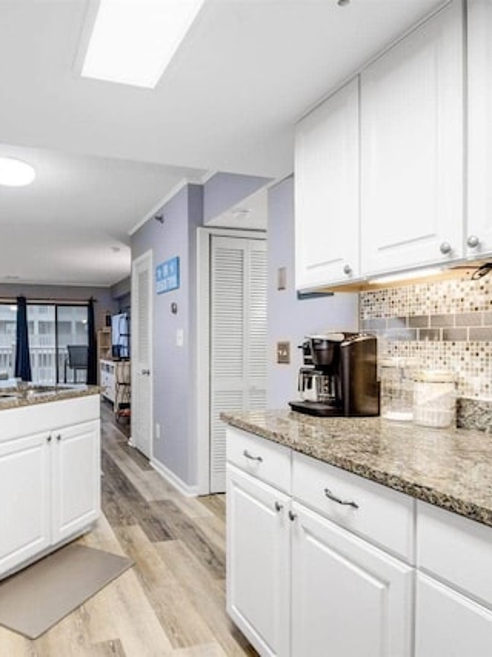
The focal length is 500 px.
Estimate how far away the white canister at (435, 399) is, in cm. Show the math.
Opposite edges: (435, 369), (435, 428)
Actual size ≈ 19.3 cm
Apparent size = 428 - 369 = 59 px
Distance from the camera = focal length × actual size / apparent size = 500 × 19.3 / 59 = 163.6 cm
